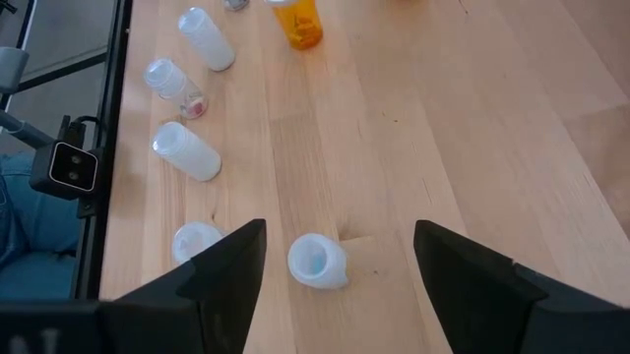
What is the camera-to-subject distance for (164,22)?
0.425 meters

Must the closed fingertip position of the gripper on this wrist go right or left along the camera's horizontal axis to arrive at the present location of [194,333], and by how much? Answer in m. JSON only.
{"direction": "left", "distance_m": 0.031}

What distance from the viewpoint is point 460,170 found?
0.252 meters

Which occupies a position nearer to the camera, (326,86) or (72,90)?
(326,86)

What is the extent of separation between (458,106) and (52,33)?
2.732 meters

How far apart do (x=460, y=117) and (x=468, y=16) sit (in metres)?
0.111

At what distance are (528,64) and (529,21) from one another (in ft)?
0.155

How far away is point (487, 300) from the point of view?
0.070m

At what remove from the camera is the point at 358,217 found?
26.0 centimetres

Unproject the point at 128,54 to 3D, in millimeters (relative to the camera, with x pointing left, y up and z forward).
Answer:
(247, 163, 421)

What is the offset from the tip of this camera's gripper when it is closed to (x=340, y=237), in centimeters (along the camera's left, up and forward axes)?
(-1.0, -3.0, 14.9)

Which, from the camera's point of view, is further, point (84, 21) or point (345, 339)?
point (84, 21)

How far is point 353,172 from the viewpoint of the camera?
27.5 cm

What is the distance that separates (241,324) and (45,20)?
9.781ft

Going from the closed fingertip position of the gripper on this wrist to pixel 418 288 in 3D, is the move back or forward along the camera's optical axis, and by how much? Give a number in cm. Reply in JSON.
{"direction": "forward", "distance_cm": 12.1}

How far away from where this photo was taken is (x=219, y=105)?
0.343 metres

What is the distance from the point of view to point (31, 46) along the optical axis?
2.095m

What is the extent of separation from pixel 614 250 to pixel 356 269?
6.72 inches

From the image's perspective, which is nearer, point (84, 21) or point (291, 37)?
point (291, 37)

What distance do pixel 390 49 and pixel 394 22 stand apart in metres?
0.035

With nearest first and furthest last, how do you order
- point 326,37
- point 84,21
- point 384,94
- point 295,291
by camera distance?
1. point 295,291
2. point 384,94
3. point 326,37
4. point 84,21

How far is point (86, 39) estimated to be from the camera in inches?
76.89

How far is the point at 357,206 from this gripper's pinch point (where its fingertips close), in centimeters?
15.6

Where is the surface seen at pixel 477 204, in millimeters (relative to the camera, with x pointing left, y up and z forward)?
(-124, -20, 240)

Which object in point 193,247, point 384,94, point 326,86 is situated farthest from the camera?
point 326,86

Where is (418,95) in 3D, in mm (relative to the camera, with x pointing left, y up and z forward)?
(-94, 73, 285)

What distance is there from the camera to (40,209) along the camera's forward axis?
0.501 meters
